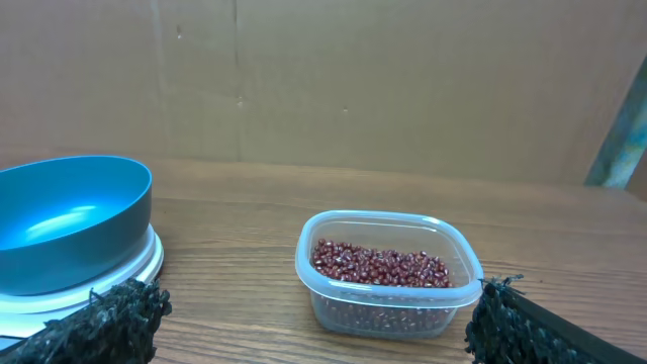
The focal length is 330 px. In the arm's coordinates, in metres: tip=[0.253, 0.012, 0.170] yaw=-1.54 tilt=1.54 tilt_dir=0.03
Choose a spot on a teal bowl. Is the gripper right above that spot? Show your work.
Teal bowl: at (70, 218)
Where the gripper would land: below the image
Error right in the image ≈ -0.270 m
Error up in the image ≈ 0.227 m
Image right, in the arm's axes = (cos(yaw), sin(yaw)) = (cos(-1.54), sin(-1.54)) = (0.031, -1.000)
Image up, in the arm's axes = (-sin(yaw), cos(yaw)) = (1.000, 0.031)
Move = error right × image right + error up × image up = -0.270 × (0.031, -1.000) + 0.227 × (1.000, 0.031) = (0.219, 0.277) m
New position = tip + move = (0.253, 0.012) + (0.219, 0.277) = (0.472, 0.289) m
Length of the move = √(0.219² + 0.277²) = 0.353 m
Lined up (within 0.02 m)? 0.353 ≥ 0.02, so no
